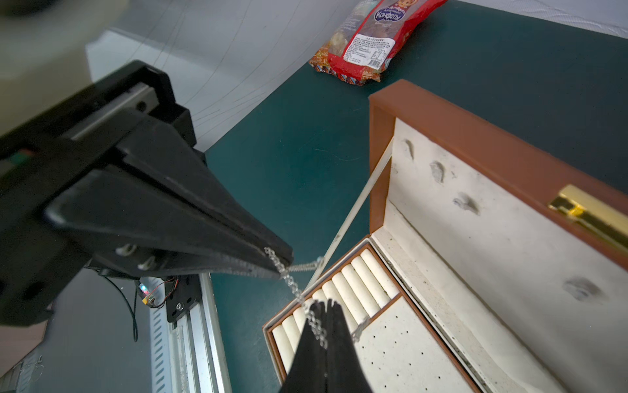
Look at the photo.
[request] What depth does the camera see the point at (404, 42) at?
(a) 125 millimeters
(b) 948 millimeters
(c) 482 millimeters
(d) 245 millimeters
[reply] c
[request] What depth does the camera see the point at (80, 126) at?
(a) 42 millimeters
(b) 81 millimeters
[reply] b
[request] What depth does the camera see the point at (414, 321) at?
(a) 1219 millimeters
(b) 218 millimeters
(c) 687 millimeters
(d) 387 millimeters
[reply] b
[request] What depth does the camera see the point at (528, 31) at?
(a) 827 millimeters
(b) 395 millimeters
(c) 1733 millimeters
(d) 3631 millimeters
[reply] b
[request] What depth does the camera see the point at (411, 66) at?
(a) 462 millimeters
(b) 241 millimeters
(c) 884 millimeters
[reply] a
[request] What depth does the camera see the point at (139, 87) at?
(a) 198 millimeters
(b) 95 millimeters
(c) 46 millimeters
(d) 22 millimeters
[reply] b
